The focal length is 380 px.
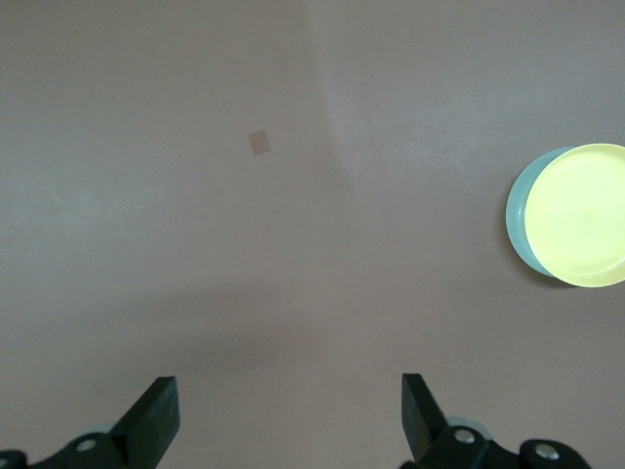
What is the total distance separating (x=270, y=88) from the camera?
1.674ft

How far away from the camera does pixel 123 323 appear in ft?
1.78

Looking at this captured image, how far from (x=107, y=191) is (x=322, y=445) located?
0.48m

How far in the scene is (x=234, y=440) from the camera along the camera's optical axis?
0.56m

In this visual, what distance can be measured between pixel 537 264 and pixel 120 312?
0.58m

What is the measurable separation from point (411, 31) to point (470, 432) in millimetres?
523

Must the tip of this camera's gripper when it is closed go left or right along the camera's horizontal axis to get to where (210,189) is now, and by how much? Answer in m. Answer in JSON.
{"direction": "left", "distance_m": 0.135}

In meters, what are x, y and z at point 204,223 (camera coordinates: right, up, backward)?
(-0.155, 0.022, -0.527)

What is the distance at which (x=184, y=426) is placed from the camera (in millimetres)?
554

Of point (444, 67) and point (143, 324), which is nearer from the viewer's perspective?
point (444, 67)

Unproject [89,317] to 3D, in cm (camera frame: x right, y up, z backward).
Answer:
(-32.6, -11.3, -54.2)

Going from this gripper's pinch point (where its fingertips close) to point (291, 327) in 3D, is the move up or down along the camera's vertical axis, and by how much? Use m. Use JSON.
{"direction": "down", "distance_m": 0.064}

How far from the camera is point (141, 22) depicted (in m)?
0.51

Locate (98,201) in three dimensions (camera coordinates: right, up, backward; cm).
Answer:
(-30.5, 5.2, -52.7)

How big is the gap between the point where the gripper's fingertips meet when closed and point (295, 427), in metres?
0.44

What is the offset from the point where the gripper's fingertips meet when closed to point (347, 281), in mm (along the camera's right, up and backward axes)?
(55, 2, -367)

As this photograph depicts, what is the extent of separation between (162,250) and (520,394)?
1.810ft

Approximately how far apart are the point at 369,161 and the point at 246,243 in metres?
0.20

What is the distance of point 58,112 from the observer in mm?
518

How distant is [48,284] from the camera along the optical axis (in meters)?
0.54

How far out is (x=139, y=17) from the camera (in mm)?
505

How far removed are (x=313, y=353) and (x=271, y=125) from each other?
12.74 inches

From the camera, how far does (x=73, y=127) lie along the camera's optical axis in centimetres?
51.9
